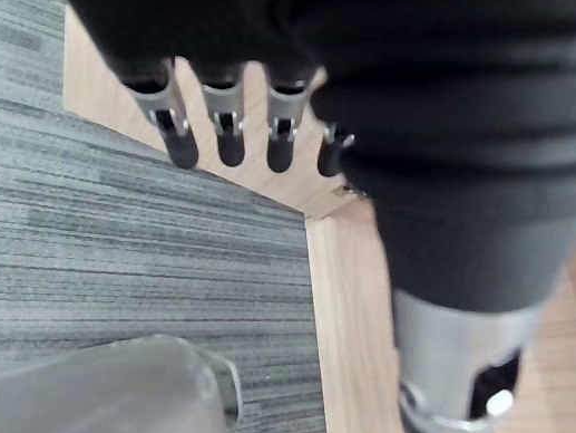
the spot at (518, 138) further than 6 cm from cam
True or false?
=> false
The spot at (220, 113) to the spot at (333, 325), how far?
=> 48.7 cm
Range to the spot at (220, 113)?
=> 13.8 cm
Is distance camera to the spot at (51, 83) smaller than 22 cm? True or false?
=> false
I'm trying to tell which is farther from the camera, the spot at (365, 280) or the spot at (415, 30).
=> the spot at (365, 280)
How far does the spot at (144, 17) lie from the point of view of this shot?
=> 6.3 cm
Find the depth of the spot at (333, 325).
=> 55.8 cm
